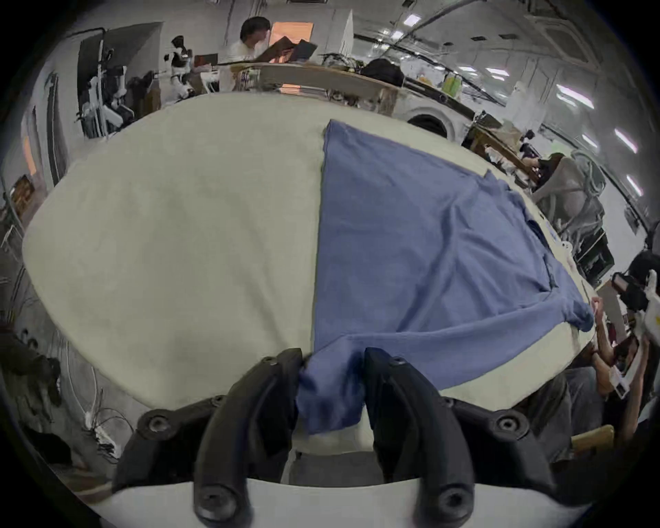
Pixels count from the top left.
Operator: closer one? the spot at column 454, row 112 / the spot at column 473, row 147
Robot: spot at column 454, row 112
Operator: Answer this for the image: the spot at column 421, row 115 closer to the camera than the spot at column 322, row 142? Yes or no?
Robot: No
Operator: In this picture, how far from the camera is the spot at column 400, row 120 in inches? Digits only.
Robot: 40.6
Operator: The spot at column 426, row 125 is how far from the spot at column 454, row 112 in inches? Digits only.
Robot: 9.2
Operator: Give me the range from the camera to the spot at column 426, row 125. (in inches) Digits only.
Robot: 40.8
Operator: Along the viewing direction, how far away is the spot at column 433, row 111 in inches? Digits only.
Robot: 36.4
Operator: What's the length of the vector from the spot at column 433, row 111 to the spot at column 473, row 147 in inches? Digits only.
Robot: 18.6
